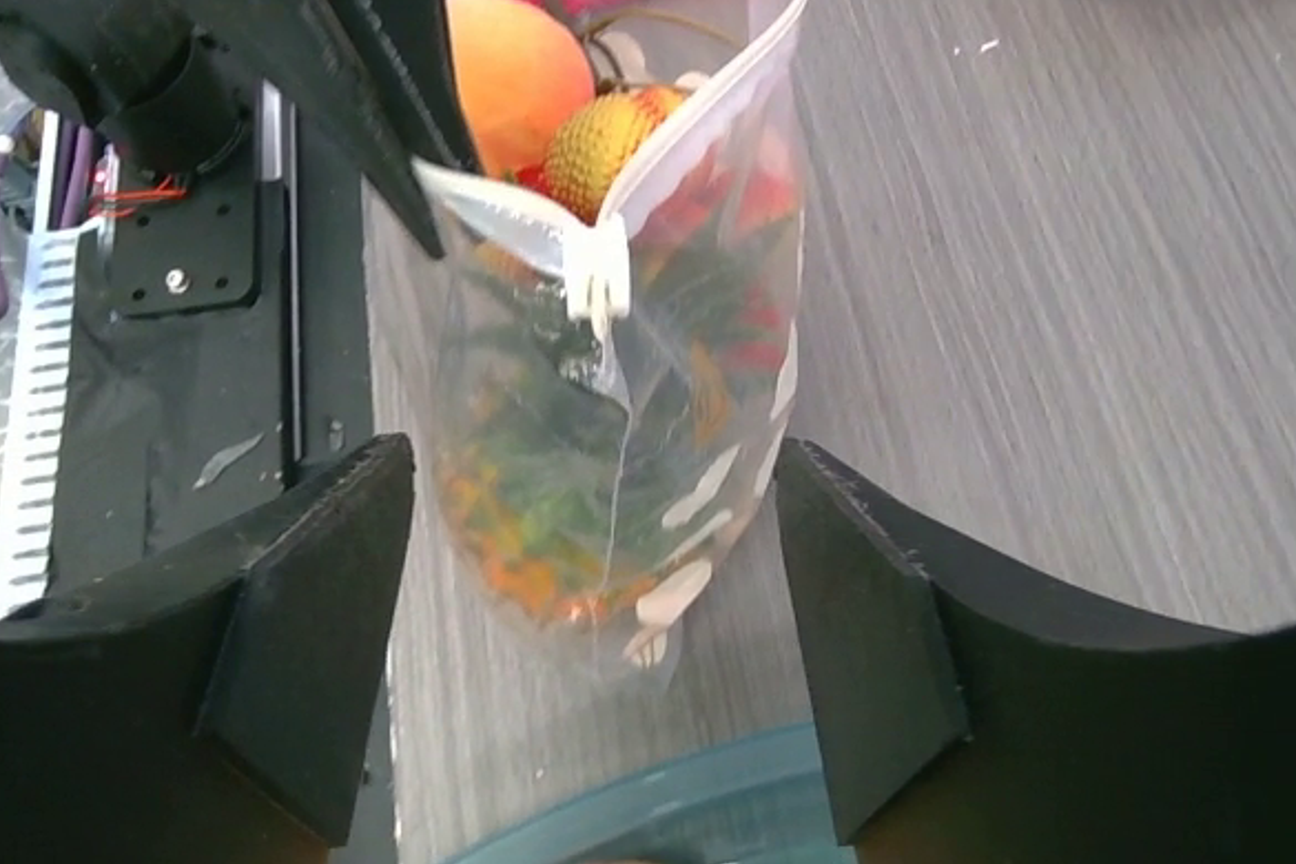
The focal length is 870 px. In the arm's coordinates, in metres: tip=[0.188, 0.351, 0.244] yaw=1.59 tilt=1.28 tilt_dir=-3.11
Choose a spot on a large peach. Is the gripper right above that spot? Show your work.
Large peach: pixel (510, 127)
Spot straight below the gripper: (609, 618)
Error right in the picture ≈ -0.027 m
Error up in the picture ≈ 0.117 m
Picture right, in the arm's axes = (cos(yaw), sin(yaw)) = (cos(1.59), sin(1.59)) = (-0.019, 1.000)
Picture up, in the arm's axes = (-sin(yaw), cos(yaw)) = (-1.000, -0.019)
Move = error right × picture right + error up × picture up = -0.027 × (-0.019, 1.000) + 0.117 × (-1.000, -0.019) = (-0.116, -0.029) m
Target = tip + move = (0.188, 0.351) + (-0.116, -0.029) = (0.072, 0.322) m
Distance to move = √((-0.116)² + (-0.029)²) = 0.120 m
Lined up (within 0.02 m)? 0.120 ≥ 0.02, so no
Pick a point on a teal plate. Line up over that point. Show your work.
Teal plate: pixel (743, 834)
Spot straight below the gripper: (609, 618)
Error right in the picture ≈ 0.051 m
Error up in the picture ≈ -0.079 m
Picture right, in the arm's axes = (cos(yaw), sin(yaw)) = (cos(1.59), sin(1.59)) = (-0.019, 1.000)
Picture up, in the arm's axes = (-sin(yaw), cos(yaw)) = (-1.000, -0.019)
Move = error right × picture right + error up × picture up = 0.051 × (-0.019, 1.000) + (-0.079) × (-1.000, -0.019) = (0.078, 0.053) m
Target = tip + move = (0.188, 0.351) + (0.078, 0.053) = (0.266, 0.404) m
Distance to move = √(0.078² + 0.053²) = 0.094 m
Lined up to begin with (within 0.02 m)? 0.094 ≥ 0.02, so no
